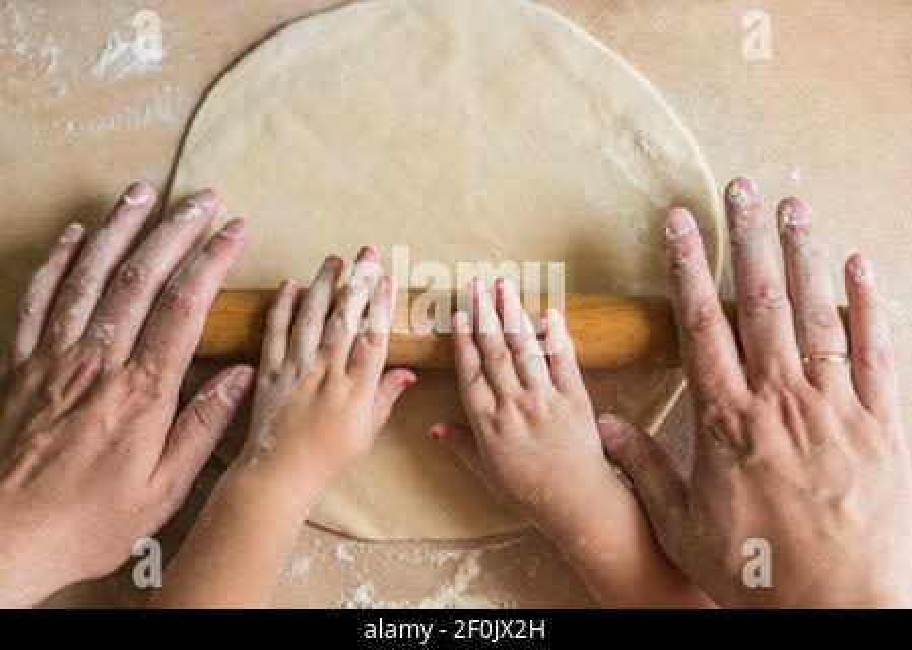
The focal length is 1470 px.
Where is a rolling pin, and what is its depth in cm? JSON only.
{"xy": [588, 332], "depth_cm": 64.2}
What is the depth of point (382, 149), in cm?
68.8
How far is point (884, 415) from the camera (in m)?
0.626
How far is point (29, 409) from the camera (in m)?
0.660
